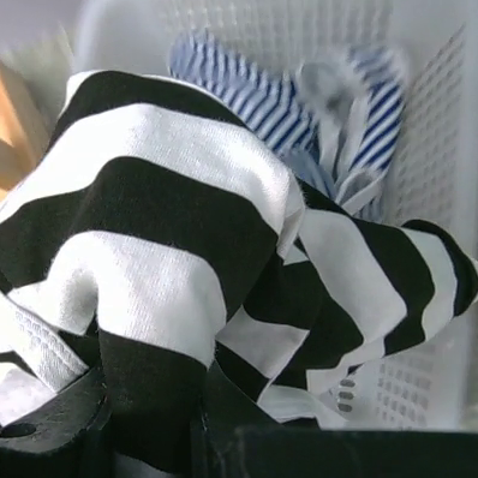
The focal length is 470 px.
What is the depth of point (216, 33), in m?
0.356
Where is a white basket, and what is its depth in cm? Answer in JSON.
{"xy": [414, 388], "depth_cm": 28.8}
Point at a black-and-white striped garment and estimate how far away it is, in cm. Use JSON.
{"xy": [161, 245], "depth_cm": 10.0}
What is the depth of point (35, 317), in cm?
11.4
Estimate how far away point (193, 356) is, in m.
0.097
